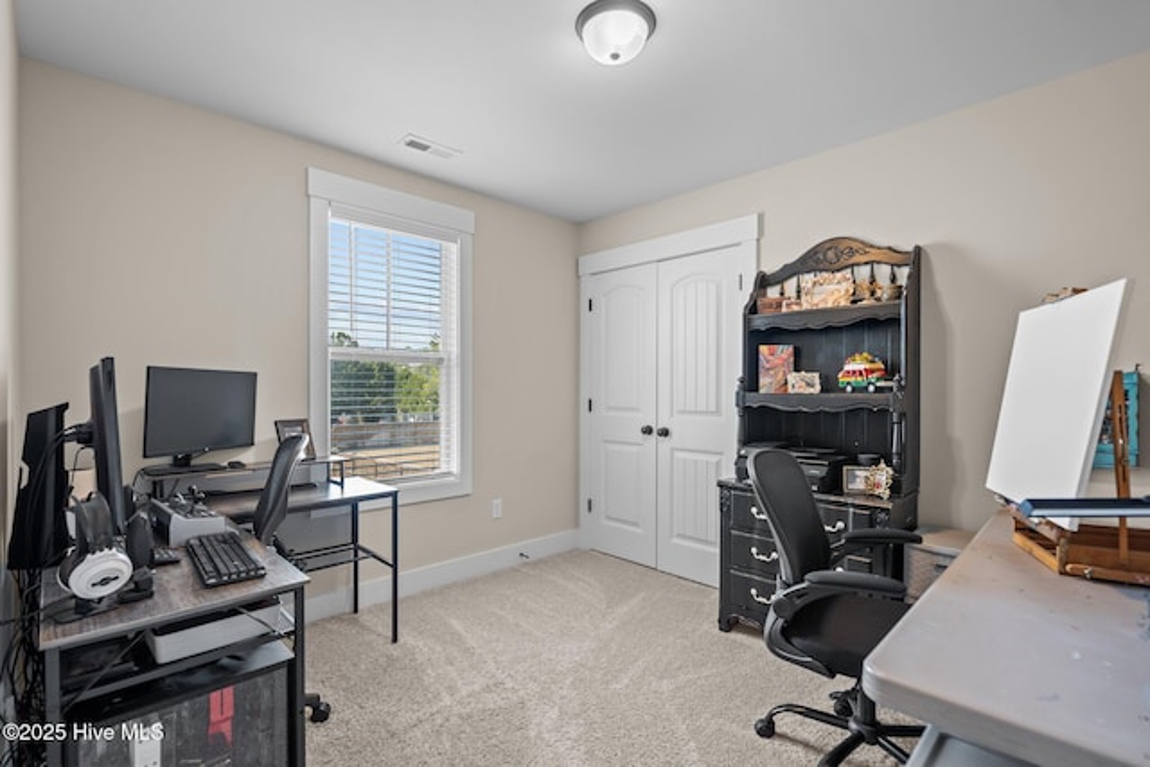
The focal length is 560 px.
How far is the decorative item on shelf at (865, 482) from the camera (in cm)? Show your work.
Endpoints: (842, 478), (894, 478)
Real span ≈ 24.4 cm
Apparent span = 894 − 842 = 52 px
Distance from the camera = focal length × real span ÷ apparent span = 560 × 24.4 ÷ 52 = 262.8 cm
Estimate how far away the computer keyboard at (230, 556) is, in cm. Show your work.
Endpoints: (194, 571), (258, 558)
Real span ≈ 18.9 cm
Apparent span = √((258 − 194)² + (571 − 558)²) = 65 px
Distance from the camera = focal length × real span ÷ apparent span = 560 × 18.9 ÷ 65 = 162.8 cm
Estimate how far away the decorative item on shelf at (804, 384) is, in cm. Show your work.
Endpoints: (787, 382), (821, 382)
Real span ≈ 18.4 cm
Apparent span = 821 − 787 = 34 px
Distance from the camera = focal length × real span ÷ apparent span = 560 × 18.4 ÷ 34 = 303.1 cm
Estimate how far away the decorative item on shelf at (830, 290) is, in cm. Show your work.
Endpoints: (800, 292), (854, 287)
Real span ≈ 28.6 cm
Apparent span = √((854 − 800)² + (292 − 287)²) = 54 px
Distance from the camera = focal length × real span ÷ apparent span = 560 × 28.6 ÷ 54 = 296.6 cm
